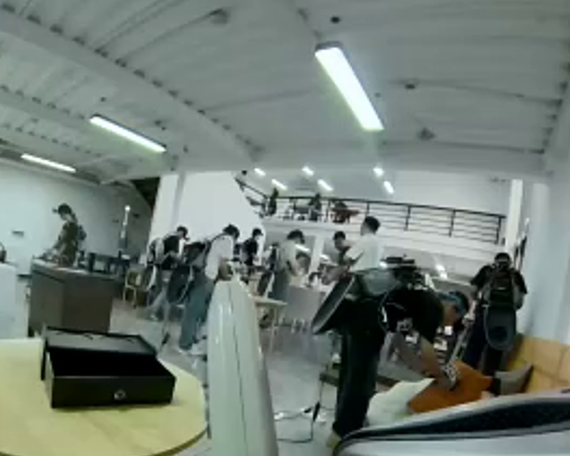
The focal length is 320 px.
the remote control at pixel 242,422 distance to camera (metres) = 0.09
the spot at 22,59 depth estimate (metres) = 2.89
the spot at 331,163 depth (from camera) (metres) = 4.65
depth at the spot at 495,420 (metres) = 0.10
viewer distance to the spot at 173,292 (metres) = 3.31
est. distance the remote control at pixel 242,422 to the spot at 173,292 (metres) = 3.48
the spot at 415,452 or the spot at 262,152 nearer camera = spot at 415,452
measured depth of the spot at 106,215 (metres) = 5.26
